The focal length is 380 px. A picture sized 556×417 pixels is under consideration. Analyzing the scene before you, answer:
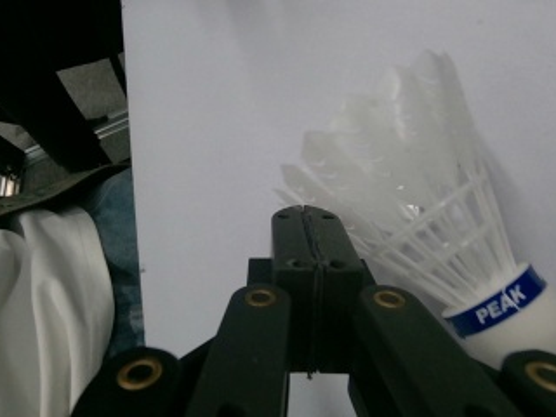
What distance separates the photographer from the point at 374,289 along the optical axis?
7.3 centimetres

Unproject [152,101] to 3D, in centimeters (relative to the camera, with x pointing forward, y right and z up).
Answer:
(20.9, -7.1, 6.0)

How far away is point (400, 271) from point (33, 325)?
237 mm

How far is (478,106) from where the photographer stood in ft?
0.485

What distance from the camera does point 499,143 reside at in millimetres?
139

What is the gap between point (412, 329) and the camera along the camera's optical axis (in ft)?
0.202

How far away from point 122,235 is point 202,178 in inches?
6.33

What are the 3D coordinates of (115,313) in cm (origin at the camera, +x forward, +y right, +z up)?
(25.8, -11.3, -7.3)

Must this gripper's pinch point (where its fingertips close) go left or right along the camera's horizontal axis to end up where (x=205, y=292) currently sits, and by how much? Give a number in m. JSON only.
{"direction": "left", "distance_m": 0.033}

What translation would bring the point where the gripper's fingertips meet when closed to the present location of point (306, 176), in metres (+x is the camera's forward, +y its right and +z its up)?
(0.041, 0.007, 0.019)

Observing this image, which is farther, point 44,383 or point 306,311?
point 44,383

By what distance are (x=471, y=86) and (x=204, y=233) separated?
125 mm

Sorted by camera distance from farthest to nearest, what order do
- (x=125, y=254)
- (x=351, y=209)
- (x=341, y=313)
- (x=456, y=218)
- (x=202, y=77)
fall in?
1. (x=125, y=254)
2. (x=202, y=77)
3. (x=351, y=209)
4. (x=456, y=218)
5. (x=341, y=313)

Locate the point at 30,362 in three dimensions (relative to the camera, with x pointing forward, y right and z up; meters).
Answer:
(0.222, -0.150, -0.093)

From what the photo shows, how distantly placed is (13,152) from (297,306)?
1565 mm

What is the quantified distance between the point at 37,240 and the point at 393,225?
0.268 meters

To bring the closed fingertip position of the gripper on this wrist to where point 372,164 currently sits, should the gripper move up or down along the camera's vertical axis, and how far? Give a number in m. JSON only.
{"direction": "up", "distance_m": 0.023}

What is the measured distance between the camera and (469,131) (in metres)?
0.136

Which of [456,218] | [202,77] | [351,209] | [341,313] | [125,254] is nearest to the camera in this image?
[341,313]

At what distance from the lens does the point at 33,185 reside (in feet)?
4.072

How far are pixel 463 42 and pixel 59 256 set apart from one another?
286 millimetres

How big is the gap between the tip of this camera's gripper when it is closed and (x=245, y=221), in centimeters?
4.7

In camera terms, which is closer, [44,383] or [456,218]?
[456,218]

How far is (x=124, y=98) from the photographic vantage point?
4.160 feet

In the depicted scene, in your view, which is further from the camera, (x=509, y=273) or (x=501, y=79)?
(x=501, y=79)

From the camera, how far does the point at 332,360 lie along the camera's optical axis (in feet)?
0.256

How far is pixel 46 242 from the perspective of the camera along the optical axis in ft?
0.910
